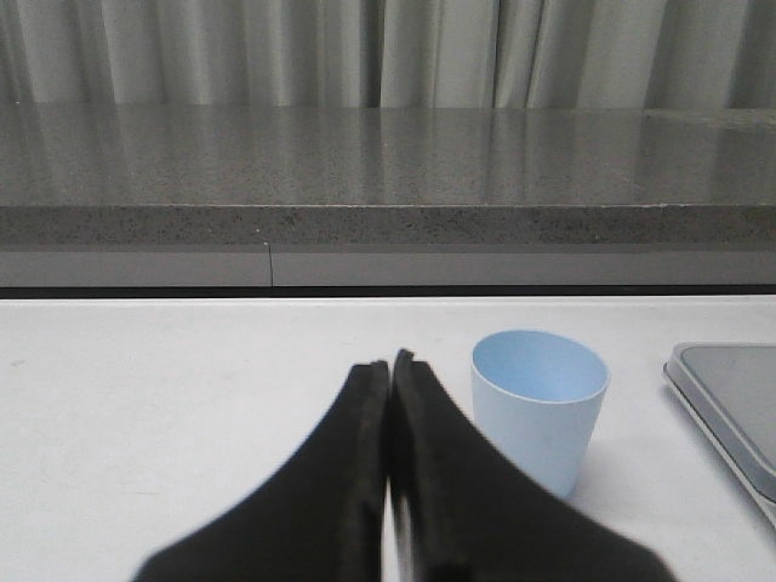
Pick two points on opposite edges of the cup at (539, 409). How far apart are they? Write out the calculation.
Real size ≈ 6.7 cm
Edges: (472, 388), (593, 427)
Size in the image = √((593 - 472)² + (427 - 388)²) = 127 px
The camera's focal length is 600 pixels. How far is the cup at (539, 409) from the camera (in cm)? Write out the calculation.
Depth = focal length · real size / size in the image = 600 · 6.7 / 127 = 31.7 cm
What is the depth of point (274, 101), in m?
1.026
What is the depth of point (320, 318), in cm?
53.3
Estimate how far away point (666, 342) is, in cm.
51.1
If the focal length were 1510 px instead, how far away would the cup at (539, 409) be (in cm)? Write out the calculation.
Depth = focal length · real size / size in the image = 1510 · 6.7 / 127 = 79.7 cm
